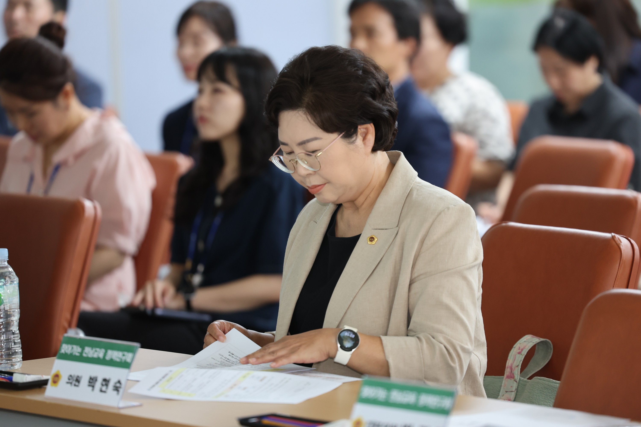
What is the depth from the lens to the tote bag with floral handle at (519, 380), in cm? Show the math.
Edge pixels: (483, 382), (559, 382)
Real size parallel to the image plane ≈ 12.4 cm
Apparent size = 559 − 483 = 76 px
Focal length ≈ 2240 px
Depth = focal length × real size ÷ apparent size = 2240 × 12.4 ÷ 76 = 365.5 cm
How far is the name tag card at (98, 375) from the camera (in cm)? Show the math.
Edge pixels: (45, 395), (139, 344)
Real size parallel to the image plane ≈ 16.1 cm
Apparent size = √((139 − 45)² + (395 − 344)²) = 107 px
Depth = focal length × real size ÷ apparent size = 2240 × 16.1 ÷ 107 = 337.0 cm
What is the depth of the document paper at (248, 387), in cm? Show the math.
Edge pixels: (139, 382), (330, 390)
Real size parallel to the image plane ≈ 29.2 cm
Apparent size = √((330 − 139)² + (390 − 382)²) = 191 px
Depth = focal length × real size ÷ apparent size = 2240 × 29.2 ÷ 191 = 342.5 cm
